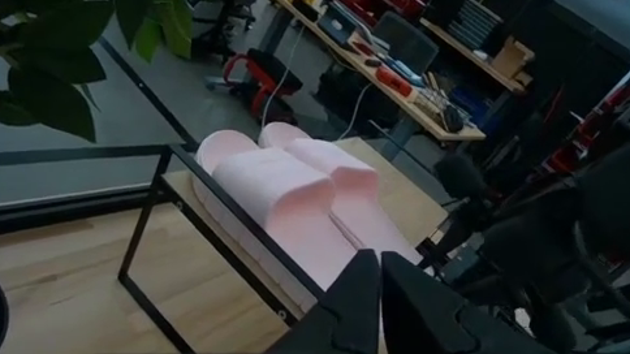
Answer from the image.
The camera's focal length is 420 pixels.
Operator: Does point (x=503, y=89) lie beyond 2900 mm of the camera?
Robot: Yes.
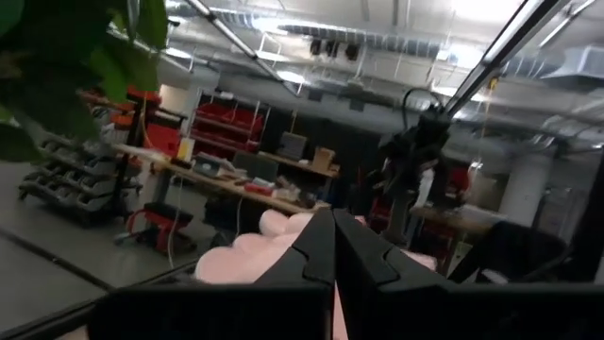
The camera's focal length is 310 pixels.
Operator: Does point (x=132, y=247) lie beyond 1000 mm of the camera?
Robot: Yes.
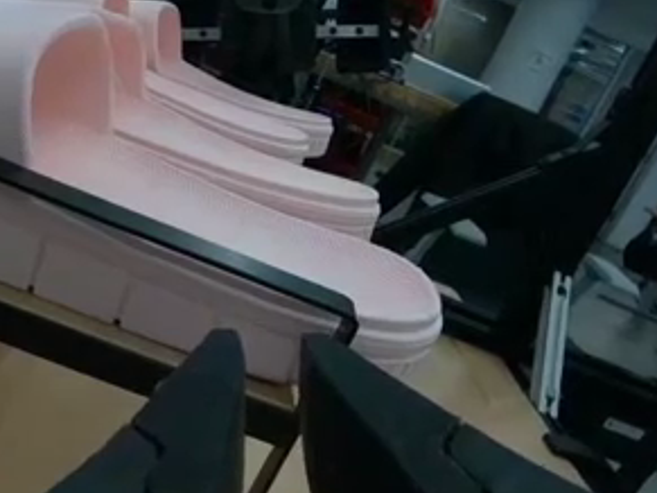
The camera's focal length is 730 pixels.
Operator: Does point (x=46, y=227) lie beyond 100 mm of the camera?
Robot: Yes.
